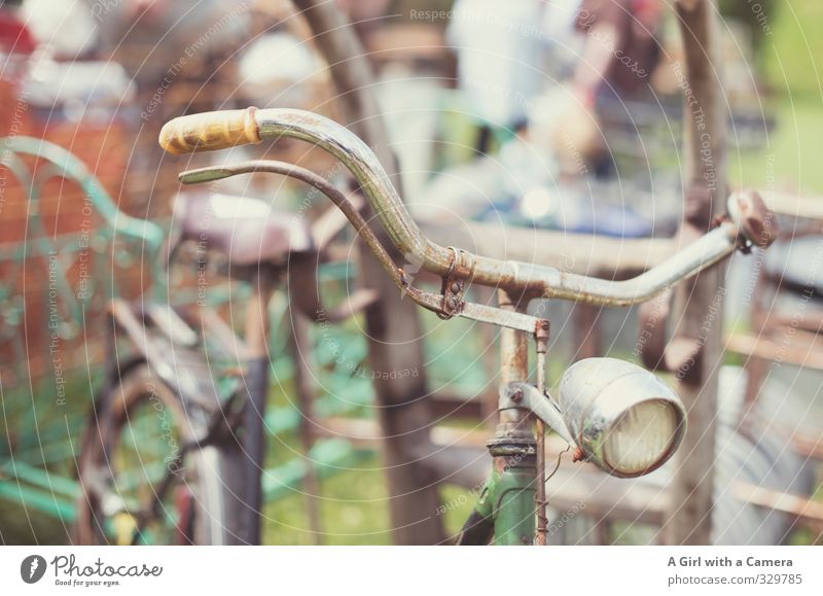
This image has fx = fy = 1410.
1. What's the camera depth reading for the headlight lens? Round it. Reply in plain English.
Roughly 1.2 m from the viewpoint.
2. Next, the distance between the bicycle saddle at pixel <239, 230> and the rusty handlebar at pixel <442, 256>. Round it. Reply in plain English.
I'd say 0.7 m.
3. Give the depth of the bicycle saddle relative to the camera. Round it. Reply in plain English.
Its depth is about 1.9 m.
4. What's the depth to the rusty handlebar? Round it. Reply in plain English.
It's roughly 1.3 m from the lens.
